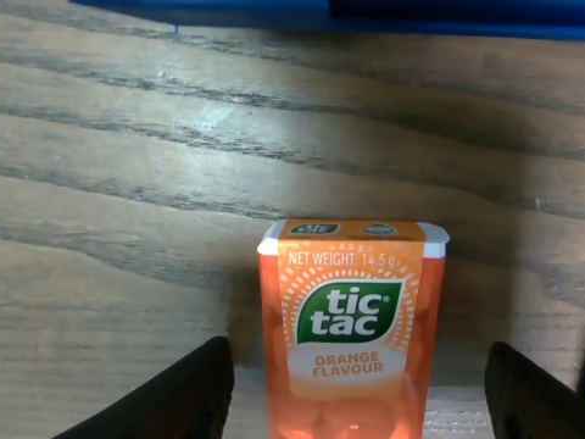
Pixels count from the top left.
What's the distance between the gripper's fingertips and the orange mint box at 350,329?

About 2.3 centimetres

